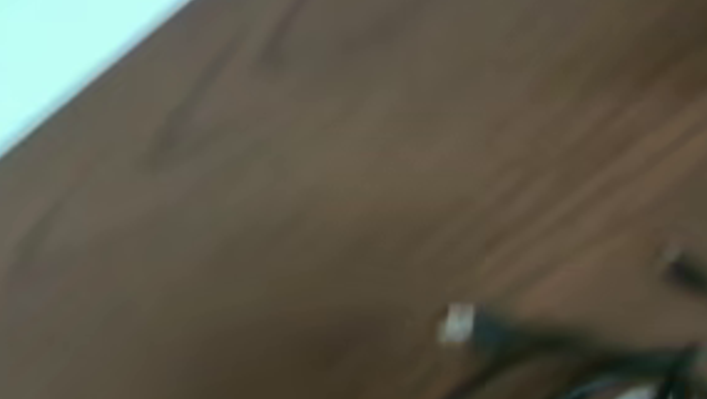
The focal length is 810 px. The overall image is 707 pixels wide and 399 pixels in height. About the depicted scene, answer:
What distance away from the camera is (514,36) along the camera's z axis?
474 millimetres

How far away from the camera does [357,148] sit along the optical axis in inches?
18.18

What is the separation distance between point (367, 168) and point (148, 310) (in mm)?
144

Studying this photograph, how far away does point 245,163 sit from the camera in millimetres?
479

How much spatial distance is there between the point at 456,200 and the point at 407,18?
13.9 centimetres

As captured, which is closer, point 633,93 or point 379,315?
point 379,315

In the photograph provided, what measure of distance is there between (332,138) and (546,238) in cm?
13.9

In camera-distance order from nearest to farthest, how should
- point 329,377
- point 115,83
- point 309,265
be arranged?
1. point 329,377
2. point 309,265
3. point 115,83

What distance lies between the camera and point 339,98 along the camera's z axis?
1.592 feet

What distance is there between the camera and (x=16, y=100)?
533 mm

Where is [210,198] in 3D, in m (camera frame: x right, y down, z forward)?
(-0.084, 0.000, 0.472)

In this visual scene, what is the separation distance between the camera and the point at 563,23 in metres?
0.468

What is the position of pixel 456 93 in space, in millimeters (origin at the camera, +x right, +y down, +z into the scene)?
(58, -59, 463)

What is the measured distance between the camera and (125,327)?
0.439 meters

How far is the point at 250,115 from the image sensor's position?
0.498 metres

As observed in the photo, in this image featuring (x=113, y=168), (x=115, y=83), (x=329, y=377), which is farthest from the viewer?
(x=115, y=83)

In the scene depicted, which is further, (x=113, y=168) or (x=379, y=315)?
(x=113, y=168)

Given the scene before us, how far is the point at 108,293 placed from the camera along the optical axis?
1.494ft

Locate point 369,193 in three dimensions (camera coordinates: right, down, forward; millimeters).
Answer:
(8, -3, 442)

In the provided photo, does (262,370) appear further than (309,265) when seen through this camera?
No

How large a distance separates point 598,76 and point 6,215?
1.212 feet

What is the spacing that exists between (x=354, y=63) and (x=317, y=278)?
14.5cm

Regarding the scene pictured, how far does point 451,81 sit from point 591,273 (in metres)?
0.144
